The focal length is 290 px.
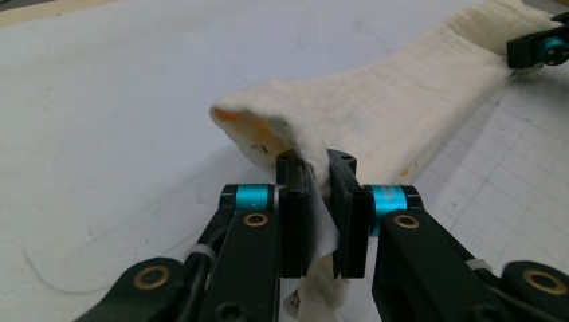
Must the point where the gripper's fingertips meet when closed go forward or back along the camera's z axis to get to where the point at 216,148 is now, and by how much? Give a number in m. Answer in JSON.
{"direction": "forward", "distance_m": 0.051}

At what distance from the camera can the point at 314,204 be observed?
0.284ft

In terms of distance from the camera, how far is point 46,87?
0.180 meters

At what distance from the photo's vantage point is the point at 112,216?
0.132m

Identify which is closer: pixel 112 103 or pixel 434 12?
pixel 112 103

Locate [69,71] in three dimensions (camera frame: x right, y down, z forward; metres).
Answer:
(-0.143, -0.059, 0.192)

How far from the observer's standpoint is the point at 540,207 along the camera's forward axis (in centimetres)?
15.9

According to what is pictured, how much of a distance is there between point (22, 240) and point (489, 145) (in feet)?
0.837

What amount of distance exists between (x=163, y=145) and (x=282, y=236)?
0.359 ft

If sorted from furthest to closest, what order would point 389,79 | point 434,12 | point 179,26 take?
point 434,12 → point 179,26 → point 389,79

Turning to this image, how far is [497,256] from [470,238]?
13mm

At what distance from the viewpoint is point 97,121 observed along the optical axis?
167 mm

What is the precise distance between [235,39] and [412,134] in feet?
0.509

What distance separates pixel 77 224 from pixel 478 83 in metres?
0.264

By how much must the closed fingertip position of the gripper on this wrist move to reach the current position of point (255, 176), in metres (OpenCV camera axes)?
(-0.025, 0.002, 0.039)

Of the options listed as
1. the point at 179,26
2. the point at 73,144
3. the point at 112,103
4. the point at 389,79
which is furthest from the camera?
the point at 179,26

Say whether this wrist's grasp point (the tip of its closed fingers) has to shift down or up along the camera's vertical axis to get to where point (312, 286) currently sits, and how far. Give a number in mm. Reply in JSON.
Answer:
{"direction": "down", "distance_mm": 32}

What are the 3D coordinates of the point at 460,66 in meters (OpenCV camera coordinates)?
(0.139, -0.073, 0.226)

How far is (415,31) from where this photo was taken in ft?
0.900

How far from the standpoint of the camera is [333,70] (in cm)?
22.1

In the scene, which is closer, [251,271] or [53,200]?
[251,271]

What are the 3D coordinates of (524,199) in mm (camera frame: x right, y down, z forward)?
(135, 22, 161)

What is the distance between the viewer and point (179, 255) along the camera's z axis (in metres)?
0.124

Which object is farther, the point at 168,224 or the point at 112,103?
the point at 112,103

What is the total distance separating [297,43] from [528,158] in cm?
18.1

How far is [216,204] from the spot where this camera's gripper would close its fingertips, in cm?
5.4

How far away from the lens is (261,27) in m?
0.250
